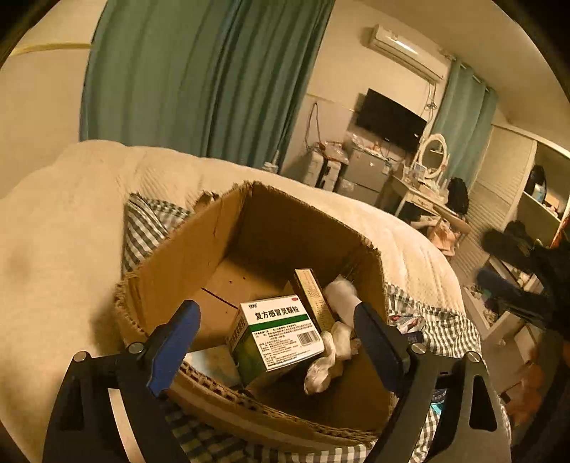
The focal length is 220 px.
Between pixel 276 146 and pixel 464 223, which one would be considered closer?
pixel 464 223

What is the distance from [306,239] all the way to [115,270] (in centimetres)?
30.9

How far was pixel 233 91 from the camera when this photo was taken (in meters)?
1.78

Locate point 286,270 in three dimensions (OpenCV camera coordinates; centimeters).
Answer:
(1.6, 4.4, 36.4)

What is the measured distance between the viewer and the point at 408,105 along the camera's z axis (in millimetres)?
1589

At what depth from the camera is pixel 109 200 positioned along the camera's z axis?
36.0cm

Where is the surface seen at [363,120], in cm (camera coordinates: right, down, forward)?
(83.5, -118.3, 175.1)

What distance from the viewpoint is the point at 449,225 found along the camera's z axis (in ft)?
4.68

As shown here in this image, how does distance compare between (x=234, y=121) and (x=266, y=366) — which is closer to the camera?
(x=266, y=366)

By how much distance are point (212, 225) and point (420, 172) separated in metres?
2.33

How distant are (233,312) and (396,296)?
33.4 cm

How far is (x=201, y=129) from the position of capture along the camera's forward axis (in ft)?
6.28

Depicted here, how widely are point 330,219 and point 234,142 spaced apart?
2101 millimetres

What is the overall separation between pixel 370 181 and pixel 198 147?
1.72 meters

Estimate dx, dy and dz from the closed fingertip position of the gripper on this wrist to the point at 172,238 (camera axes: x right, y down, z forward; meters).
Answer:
(-0.092, -0.040, 0.048)

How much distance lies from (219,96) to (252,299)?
7.171ft

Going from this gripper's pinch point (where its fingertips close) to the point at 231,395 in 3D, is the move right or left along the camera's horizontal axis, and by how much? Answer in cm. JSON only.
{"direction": "left", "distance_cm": 2.7}

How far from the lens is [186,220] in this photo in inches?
7.90

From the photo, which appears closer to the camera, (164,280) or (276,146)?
(164,280)

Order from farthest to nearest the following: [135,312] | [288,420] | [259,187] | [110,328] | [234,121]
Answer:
[234,121] → [259,187] → [110,328] → [135,312] → [288,420]

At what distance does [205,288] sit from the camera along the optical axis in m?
0.32

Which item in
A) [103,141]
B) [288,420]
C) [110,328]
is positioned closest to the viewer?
[288,420]

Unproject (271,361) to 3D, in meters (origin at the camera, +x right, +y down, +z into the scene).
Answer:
(-0.005, 0.106, 0.178)

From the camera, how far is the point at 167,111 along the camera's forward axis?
1189 mm

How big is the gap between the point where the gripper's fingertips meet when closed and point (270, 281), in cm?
23.6

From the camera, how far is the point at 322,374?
190 mm

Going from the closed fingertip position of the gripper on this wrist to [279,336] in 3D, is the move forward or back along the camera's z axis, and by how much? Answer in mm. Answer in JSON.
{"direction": "forward", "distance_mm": 70}
